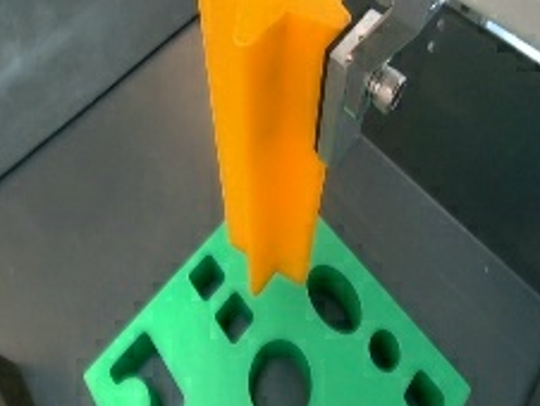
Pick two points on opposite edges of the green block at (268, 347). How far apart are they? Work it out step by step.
Real span ≈ 27.1 cm
Opposite edges: (108, 347), (433, 347)
Span in pixels = 433 - 108 = 325 px
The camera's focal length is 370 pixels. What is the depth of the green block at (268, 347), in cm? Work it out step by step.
Distance from the camera = focal length × real span / span in pixels = 370 × 27.1 / 325 = 30.9 cm
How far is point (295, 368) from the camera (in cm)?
34.1
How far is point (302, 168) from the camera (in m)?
0.151
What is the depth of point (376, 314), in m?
0.319
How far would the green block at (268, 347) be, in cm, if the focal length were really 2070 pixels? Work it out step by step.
Distance from the camera = focal length × real span / span in pixels = 2070 × 27.1 / 325 = 172.6 cm
